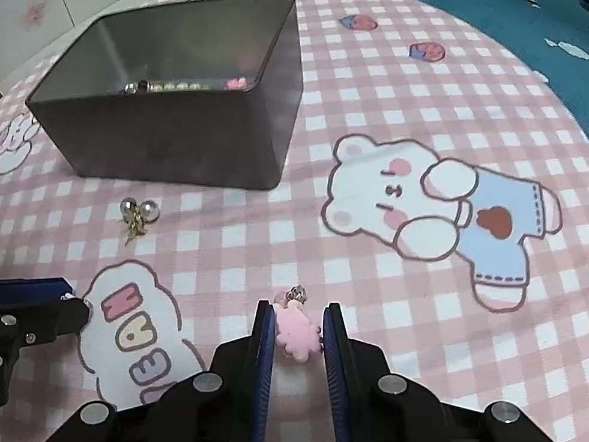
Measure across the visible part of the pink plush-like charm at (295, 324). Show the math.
Physical size ≈ 2.2 cm
Edge pixels: (292, 300), (300, 362)
Size in the image = sqrt((300 - 292)^2 + (362 - 300)^2) = 63 px
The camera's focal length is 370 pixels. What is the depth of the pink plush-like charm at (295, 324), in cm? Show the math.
Depth = focal length * physical size / size in the image = 370 * 2.2 / 63 = 12.9 cm
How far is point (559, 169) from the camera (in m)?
0.185
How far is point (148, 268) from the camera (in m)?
0.176
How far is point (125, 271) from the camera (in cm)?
17.7
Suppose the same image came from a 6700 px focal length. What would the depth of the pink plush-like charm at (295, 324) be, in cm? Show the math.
Depth = focal length * physical size / size in the image = 6700 * 2.2 / 63 = 234.0 cm
